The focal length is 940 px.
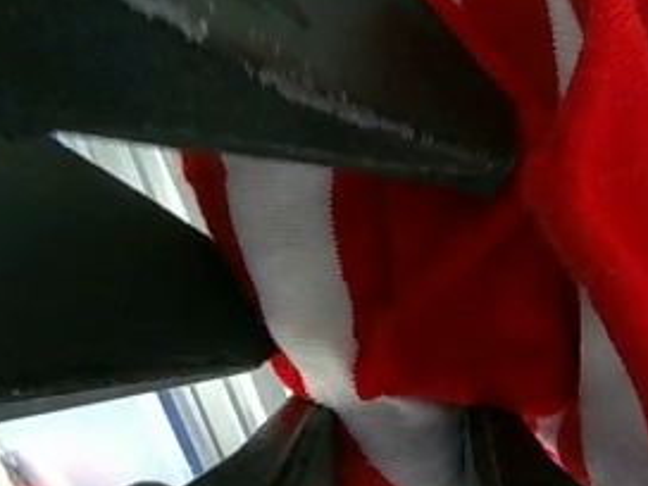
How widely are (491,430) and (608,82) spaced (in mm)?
48

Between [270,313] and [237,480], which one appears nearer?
[237,480]

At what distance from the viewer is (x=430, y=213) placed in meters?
0.113

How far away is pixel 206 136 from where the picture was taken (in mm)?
74

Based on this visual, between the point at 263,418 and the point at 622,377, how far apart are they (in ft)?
0.539

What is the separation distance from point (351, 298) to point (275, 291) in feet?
0.033

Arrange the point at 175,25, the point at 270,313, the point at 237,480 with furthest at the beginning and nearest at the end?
the point at 270,313 > the point at 237,480 > the point at 175,25

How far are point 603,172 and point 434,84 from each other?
1.9 cm

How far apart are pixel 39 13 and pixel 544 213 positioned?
0.160 ft

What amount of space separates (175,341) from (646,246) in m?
0.059

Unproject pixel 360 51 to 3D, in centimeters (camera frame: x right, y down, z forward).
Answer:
(0.3, -1.7, 8.4)

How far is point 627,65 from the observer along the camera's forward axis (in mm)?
84

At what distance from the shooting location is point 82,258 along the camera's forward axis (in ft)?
0.384

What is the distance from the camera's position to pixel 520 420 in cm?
11.7

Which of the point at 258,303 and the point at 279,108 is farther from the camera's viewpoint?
the point at 258,303

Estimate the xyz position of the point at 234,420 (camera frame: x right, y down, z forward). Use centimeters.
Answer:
(-2.6, 5.2, 27.8)

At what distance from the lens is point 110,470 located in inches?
17.72

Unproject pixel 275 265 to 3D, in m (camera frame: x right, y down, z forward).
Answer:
(-0.006, 0.003, 0.119)

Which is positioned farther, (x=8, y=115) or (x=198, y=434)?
(x=198, y=434)

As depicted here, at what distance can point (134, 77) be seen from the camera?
0.064 metres

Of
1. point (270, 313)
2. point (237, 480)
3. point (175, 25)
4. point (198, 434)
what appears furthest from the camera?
point (198, 434)

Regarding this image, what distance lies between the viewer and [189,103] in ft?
0.225

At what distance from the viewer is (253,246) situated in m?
0.120
